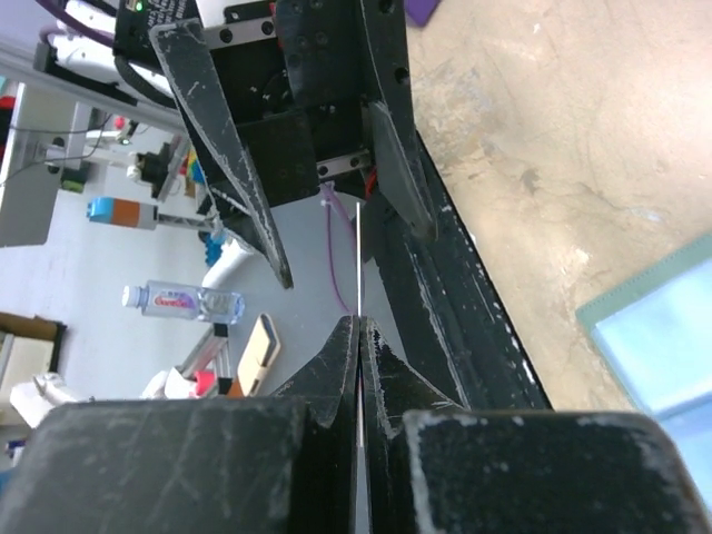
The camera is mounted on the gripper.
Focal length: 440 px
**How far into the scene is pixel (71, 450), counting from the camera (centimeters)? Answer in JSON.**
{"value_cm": 3.1}

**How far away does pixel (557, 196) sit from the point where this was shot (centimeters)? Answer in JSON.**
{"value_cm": 32.8}

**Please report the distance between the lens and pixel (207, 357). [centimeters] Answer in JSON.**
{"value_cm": 83.0}

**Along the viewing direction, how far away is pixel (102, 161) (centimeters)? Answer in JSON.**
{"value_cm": 145.7}

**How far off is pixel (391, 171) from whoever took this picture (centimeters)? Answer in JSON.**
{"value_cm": 22.1}

